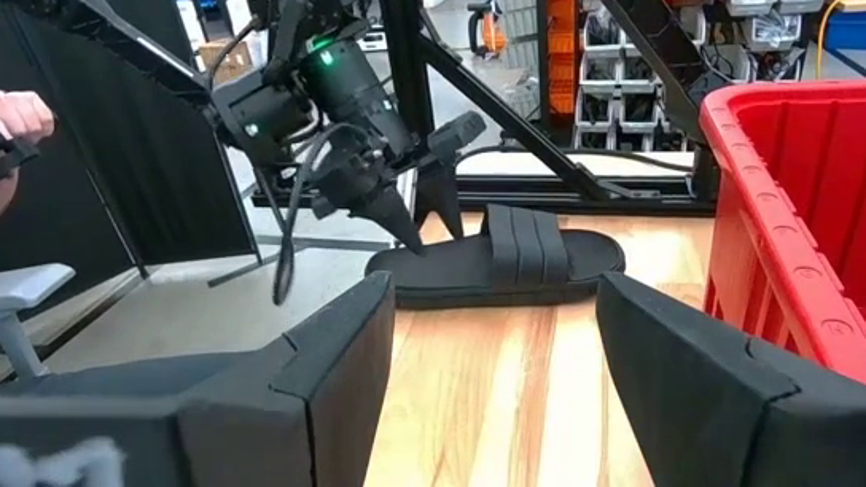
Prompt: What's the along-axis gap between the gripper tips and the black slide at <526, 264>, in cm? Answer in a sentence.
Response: In the gripper's forward direction, the gap from the tips to the black slide at <526, 264> measures 34.4 cm.

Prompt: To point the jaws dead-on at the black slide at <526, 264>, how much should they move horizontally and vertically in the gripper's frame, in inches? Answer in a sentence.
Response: The in-plane displacement from the gripper axis to the black slide at <526, 264> amounts to 2.6 in right and 6.8 in down.

